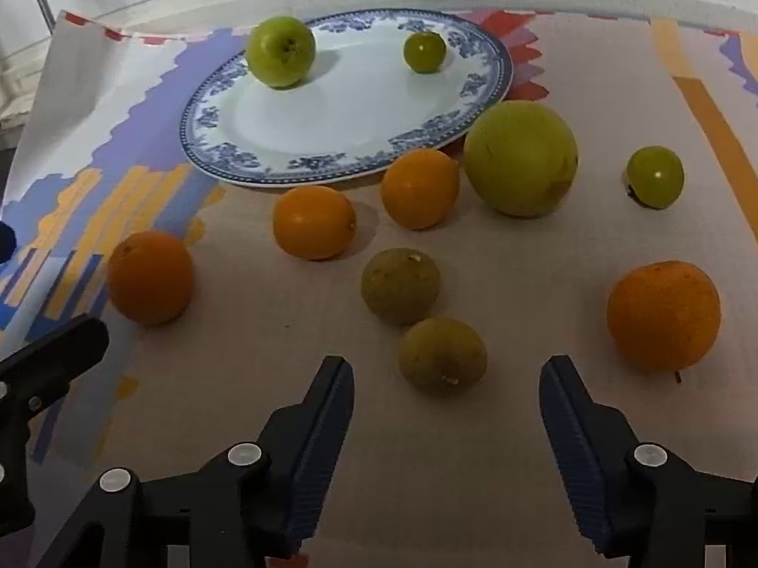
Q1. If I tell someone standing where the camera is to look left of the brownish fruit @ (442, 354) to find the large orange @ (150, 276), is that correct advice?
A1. yes

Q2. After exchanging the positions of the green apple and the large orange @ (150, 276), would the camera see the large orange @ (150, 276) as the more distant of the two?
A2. yes

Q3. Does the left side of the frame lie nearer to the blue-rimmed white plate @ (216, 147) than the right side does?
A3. yes

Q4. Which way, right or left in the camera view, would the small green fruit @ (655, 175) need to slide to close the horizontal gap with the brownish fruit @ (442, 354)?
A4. left

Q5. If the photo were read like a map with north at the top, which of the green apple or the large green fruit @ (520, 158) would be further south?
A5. the large green fruit

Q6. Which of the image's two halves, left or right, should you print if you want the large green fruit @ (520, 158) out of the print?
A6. left

